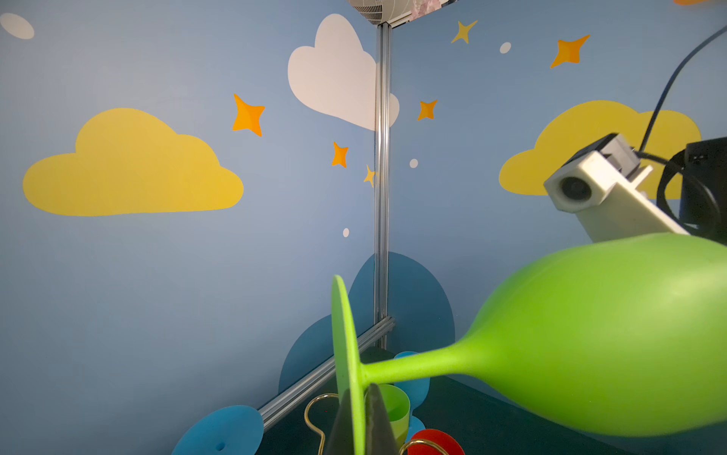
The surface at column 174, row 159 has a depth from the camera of 386mm.
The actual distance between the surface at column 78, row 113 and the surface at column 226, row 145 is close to 172mm.
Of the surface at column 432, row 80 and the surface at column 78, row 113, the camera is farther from the surface at column 432, row 80.
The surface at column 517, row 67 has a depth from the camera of 574mm.
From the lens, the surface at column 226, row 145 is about 443mm away.
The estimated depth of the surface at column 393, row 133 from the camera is 778mm.
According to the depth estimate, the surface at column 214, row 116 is 421mm from the camera.
